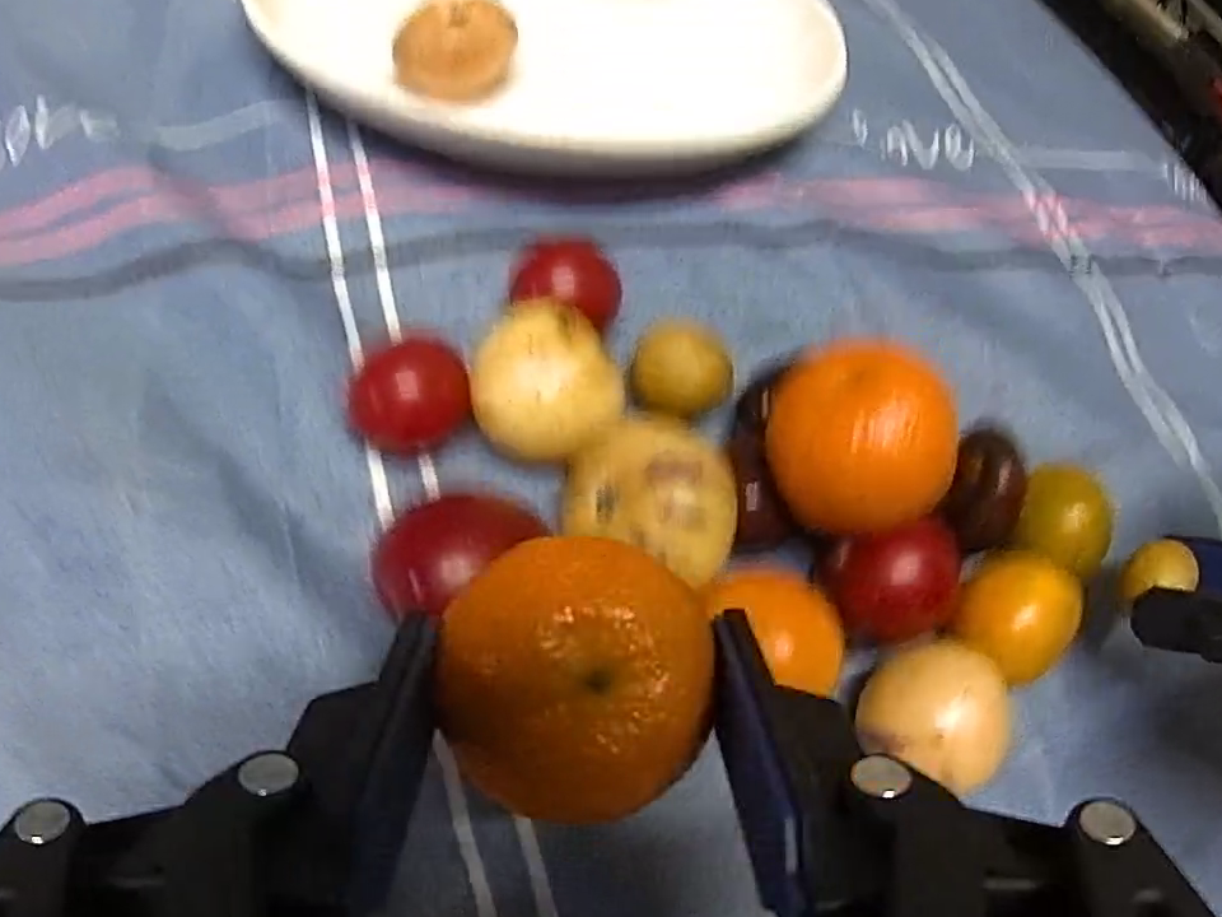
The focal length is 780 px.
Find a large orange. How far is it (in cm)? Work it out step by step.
Pixel: (574, 656)
Endpoints: (437, 680), (712, 680)
Size in the image = 712 - 437 = 275 px
Physical size ≈ 3.8 cm
Distance = focal length × physical size / size in the image = 780 × 3.8 / 275 = 10.8 cm
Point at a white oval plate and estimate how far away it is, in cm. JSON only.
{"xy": [716, 64], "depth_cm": 30.8}
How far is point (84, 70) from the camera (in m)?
0.246
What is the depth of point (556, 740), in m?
0.097
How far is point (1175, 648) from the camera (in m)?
0.158
